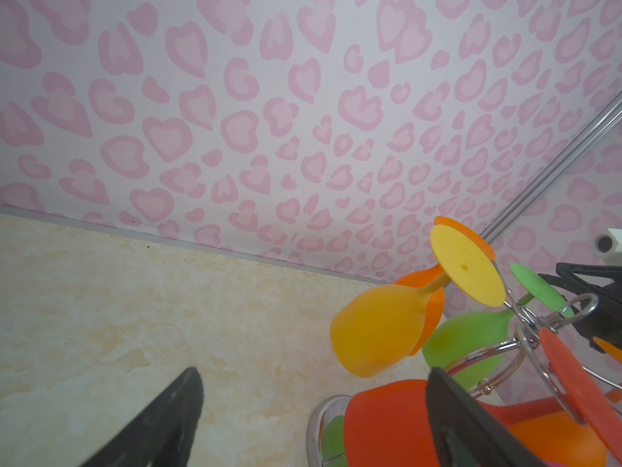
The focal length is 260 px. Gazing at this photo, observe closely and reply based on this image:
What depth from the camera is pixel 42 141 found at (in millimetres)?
398

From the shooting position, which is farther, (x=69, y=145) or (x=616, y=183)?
(x=616, y=183)

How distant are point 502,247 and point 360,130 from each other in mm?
614

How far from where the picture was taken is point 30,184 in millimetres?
428

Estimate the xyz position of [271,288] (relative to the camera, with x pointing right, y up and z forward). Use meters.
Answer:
(-0.087, -0.111, 0.569)

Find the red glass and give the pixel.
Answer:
[388, 424]

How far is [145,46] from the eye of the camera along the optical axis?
367 millimetres

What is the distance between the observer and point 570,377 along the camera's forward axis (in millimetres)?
154

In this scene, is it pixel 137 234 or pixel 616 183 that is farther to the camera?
pixel 616 183

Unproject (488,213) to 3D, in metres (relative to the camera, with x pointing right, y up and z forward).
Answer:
(0.538, 0.058, 0.788)

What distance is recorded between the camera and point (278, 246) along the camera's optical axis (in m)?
0.649

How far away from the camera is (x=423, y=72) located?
0.497 metres

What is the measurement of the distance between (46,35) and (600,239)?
2.581 feet

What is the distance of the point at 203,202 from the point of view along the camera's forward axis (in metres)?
0.529

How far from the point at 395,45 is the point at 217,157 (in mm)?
367

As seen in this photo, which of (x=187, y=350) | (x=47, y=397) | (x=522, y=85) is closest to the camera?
(x=47, y=397)

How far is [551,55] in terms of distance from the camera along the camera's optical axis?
1.774 ft

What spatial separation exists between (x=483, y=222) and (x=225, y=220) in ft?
2.500
